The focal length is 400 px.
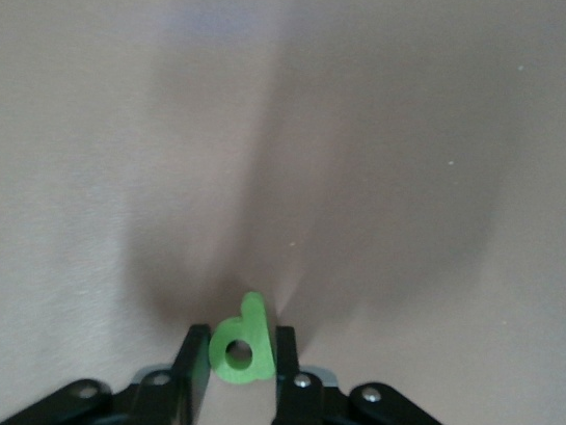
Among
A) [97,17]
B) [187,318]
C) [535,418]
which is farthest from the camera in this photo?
[535,418]

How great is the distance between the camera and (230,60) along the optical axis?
0.14m

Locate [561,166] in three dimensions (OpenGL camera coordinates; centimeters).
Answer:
(11.0, 1.8, -16.2)

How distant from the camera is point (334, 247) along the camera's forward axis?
6.20 inches

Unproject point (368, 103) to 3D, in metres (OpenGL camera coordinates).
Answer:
(0.031, 0.040, -0.149)

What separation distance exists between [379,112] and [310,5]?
46mm

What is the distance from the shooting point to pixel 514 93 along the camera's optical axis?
0.15 m

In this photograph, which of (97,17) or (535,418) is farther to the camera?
(535,418)

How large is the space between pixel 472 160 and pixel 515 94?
30 mm

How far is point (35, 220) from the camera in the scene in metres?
0.14

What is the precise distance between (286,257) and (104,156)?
0.251 ft

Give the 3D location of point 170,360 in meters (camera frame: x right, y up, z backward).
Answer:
(-0.044, -0.058, -0.158)

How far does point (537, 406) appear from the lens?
180 millimetres

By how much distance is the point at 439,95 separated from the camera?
151 mm

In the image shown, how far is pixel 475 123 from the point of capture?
15.5cm

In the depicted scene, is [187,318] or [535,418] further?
[535,418]

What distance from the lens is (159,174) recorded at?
0.14m

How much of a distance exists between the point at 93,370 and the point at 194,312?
4.6 cm

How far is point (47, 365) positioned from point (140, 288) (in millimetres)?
48

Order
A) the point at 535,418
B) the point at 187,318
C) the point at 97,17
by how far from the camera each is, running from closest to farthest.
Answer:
the point at 97,17, the point at 187,318, the point at 535,418

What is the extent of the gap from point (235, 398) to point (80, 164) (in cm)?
11.0

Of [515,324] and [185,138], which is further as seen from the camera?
[515,324]

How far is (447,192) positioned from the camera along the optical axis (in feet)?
0.52
